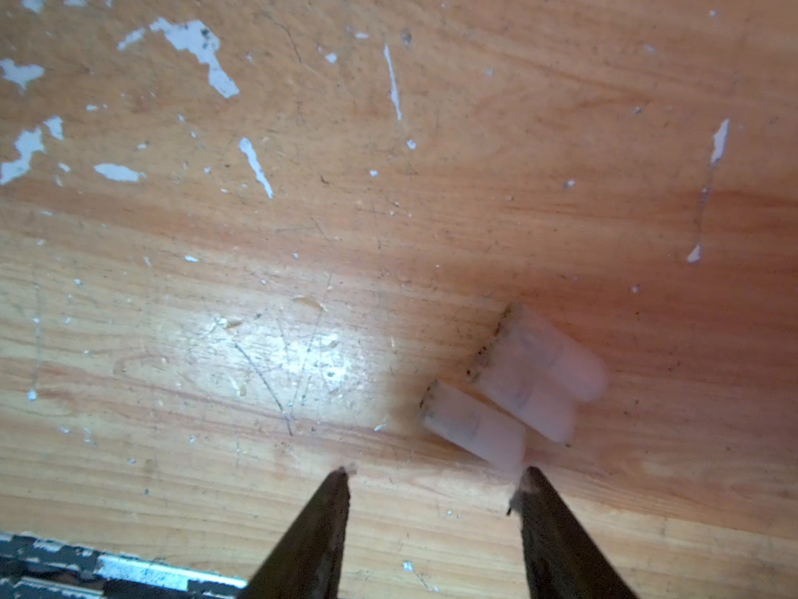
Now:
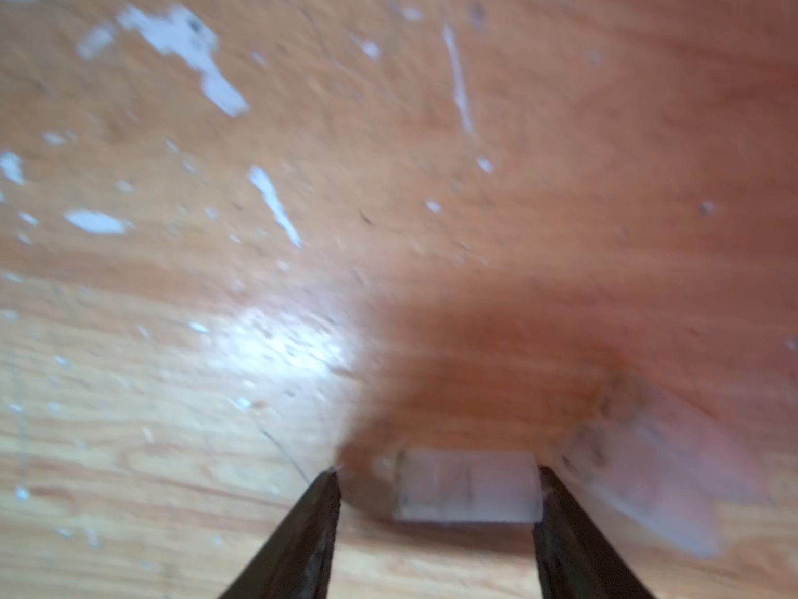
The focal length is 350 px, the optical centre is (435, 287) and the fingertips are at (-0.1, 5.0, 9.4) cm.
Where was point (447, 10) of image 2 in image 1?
[386, 34]
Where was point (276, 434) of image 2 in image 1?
[246, 348]
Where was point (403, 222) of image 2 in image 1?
[350, 183]
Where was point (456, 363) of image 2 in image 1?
[388, 295]
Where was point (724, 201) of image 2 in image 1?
[581, 180]
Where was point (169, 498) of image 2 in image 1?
[155, 401]
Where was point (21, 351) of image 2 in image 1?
[45, 273]
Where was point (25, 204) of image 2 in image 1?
[63, 156]
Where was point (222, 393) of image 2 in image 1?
[205, 313]
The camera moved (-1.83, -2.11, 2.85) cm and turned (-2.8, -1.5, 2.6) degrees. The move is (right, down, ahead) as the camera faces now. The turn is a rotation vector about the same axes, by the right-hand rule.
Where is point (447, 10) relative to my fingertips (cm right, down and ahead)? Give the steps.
In image 1: (386, 34)
Lens distortion: small
Corrected for the turn = (386, 34) rotated by (2.8, 1.5, -2.6) degrees = (381, 10)
Disparity in x = 381 - 447 = -66 px
Pixels from centre = 381 - 435 = -54 px
Depth = (focal length · move right - pixels from centre · move ahead) / disparity = (350 · (-1.83) - (-54) · 2.85) / (-66) = (-640.5 - (-153.9)) / (-66) = -486.6 / (-66) = 7.4 cm
Right of the camera ≈ 0.3 cm
Down from the camera ≈ -5.4 cm
From the fingertips = (right, down, depth) - fingertips = (0.3, -5.4, 7.4) - (-0.1, 5.0, 9.4) = (0.4, -10.4, -2.0) cm
Between the fingers? no
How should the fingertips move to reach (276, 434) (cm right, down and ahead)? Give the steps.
In image 1: (246, 348)
Lens distortion: small
Corrected for the turn = (246, 348) rotated by (2.8, 1.5, -2.6) degrees = (262, 338)
Disparity in y = 338 - 434 = -96 px
Pixels from centre = 338 - 287 = 51 px
Depth = (focal length · move down - pixels from centre · move ahead) / disparity = (350 · (-2.11) - 51 · 2.85) / (-96) = (-738.5 - 145.35) / (-96) = -883.85 / (-96) = 9.2 cm
Right of the camera ≈ -4.2 cm
Down from the camera ≈ 3.6 cm
From the fingertips = (right, down, depth) - fingertips = (-4.2, 3.6, 9.2) - (-0.1, 5.0, 9.4) = (-4.1, -1.4, -0.2) cm
Between the fingers? maybe
